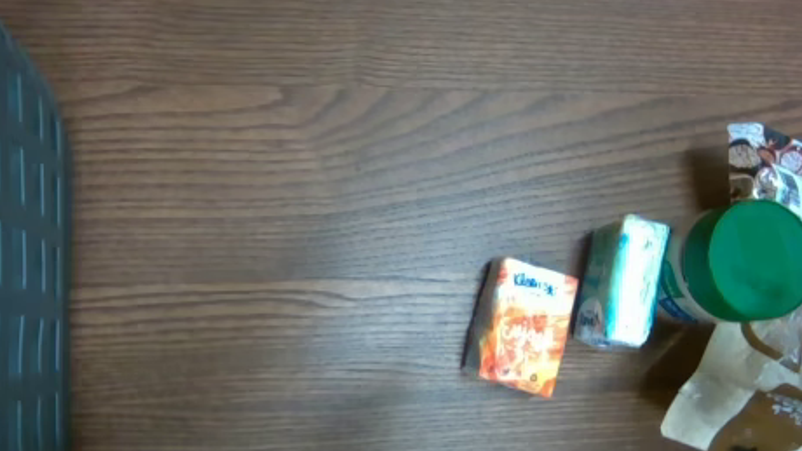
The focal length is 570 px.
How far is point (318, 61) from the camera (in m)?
0.357
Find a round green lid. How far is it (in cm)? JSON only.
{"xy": [748, 246], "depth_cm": 30.0}
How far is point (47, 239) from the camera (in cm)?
27.2
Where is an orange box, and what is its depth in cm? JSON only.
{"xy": [527, 302], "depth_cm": 33.7}
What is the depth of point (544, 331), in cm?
33.8
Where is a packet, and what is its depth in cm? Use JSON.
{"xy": [762, 397], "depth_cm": 34.5}
